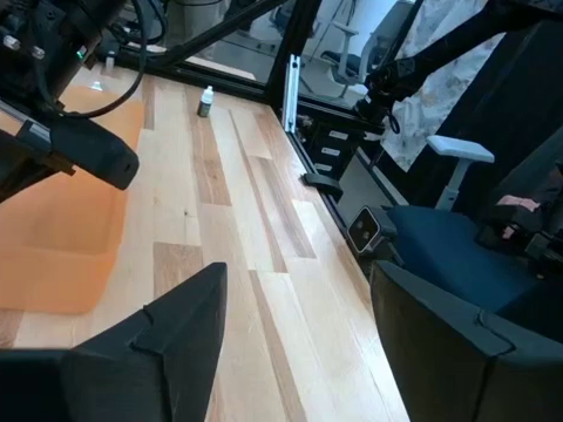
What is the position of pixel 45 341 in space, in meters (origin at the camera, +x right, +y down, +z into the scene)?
(-0.157, 0.087, 0.243)

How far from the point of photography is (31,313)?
0.254m

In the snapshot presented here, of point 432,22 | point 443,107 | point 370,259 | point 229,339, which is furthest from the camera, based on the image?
point 432,22

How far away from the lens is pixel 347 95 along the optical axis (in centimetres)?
350.8

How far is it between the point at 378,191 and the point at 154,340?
2.816m

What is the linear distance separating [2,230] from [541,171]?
4.724 feet

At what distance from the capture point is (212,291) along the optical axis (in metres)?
0.086

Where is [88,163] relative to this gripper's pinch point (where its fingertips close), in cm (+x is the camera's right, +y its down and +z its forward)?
(-11.8, -4.8, 10.6)

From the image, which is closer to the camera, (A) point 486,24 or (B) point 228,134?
(B) point 228,134

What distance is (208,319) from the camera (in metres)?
0.084

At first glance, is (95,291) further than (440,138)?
No

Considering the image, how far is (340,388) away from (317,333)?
0.052 meters

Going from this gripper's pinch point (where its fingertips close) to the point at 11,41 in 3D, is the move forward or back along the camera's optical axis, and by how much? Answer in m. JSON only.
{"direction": "forward", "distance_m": 0.091}

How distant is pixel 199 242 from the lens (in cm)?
37.8

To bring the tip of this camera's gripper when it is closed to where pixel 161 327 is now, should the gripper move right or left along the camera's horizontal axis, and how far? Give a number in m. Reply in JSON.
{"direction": "left", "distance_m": 0.028}

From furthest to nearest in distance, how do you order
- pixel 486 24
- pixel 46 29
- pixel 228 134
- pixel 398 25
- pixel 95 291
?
1. pixel 398 25
2. pixel 486 24
3. pixel 228 134
4. pixel 95 291
5. pixel 46 29

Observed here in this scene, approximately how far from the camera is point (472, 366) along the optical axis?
6.2 centimetres

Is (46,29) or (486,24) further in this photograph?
(486,24)

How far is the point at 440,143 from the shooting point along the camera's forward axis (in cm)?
125.2

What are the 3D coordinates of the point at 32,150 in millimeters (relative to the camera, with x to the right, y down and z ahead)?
(-147, -36, 217)

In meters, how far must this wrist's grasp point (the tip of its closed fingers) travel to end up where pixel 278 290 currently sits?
0.261

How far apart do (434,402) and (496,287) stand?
1.105m

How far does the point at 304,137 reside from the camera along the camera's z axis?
0.843 m

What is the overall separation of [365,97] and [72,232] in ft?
2.385

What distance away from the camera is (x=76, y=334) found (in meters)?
0.255

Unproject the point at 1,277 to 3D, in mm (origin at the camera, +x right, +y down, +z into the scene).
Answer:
(-174, 41, 228)

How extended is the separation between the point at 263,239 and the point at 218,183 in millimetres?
107
